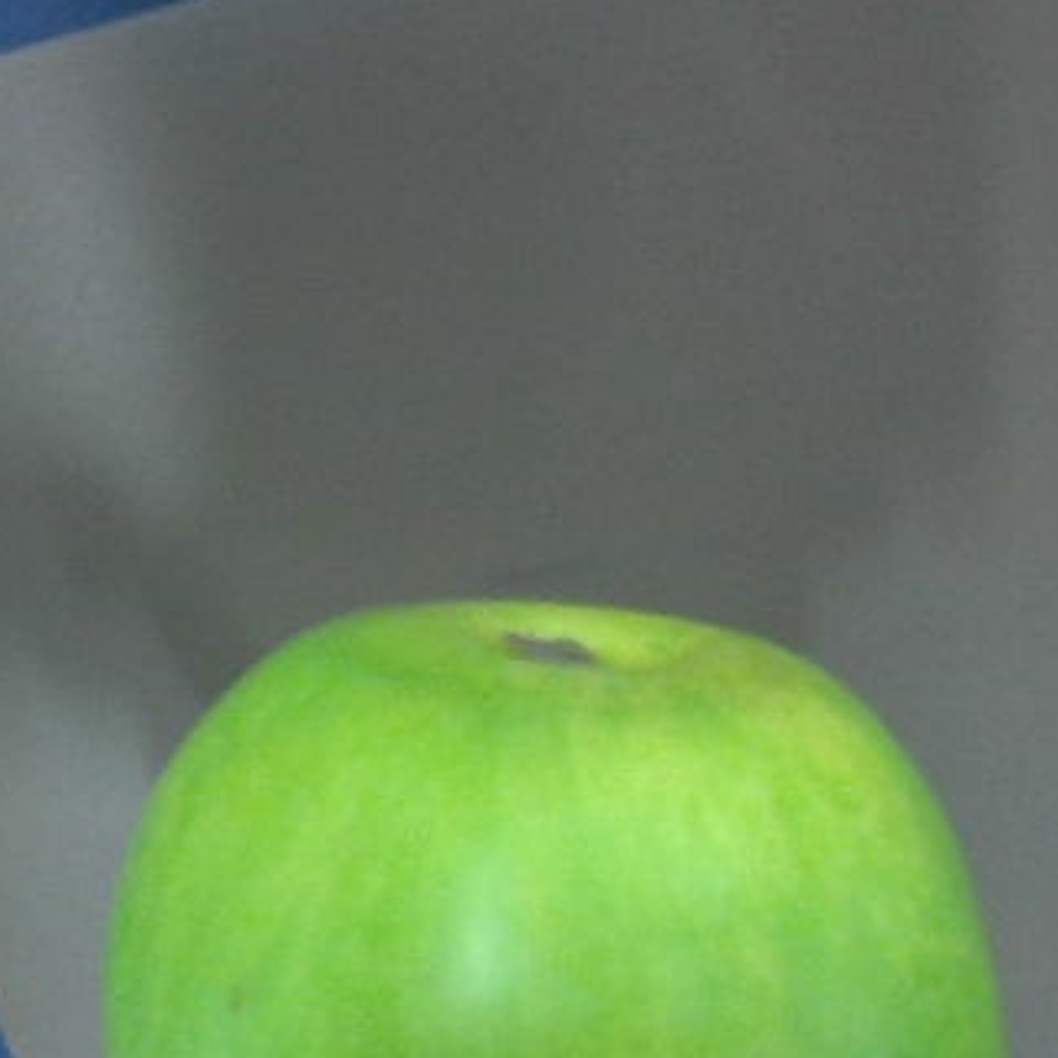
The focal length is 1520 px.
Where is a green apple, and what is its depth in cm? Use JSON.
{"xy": [553, 1030], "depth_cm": 12.6}
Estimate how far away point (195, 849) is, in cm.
14.5
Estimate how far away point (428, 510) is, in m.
0.196
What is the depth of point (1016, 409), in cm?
19.5
